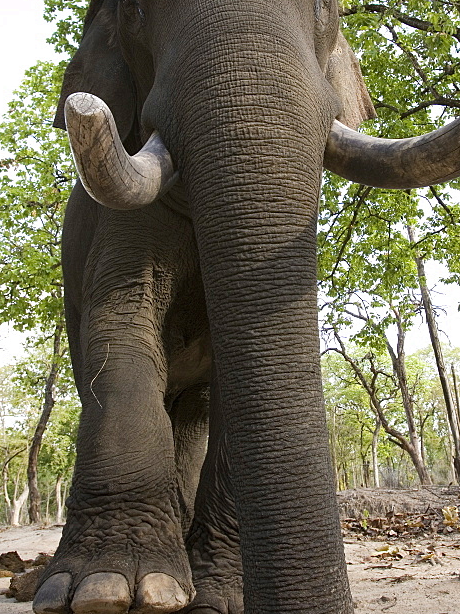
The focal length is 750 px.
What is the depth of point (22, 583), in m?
5.055
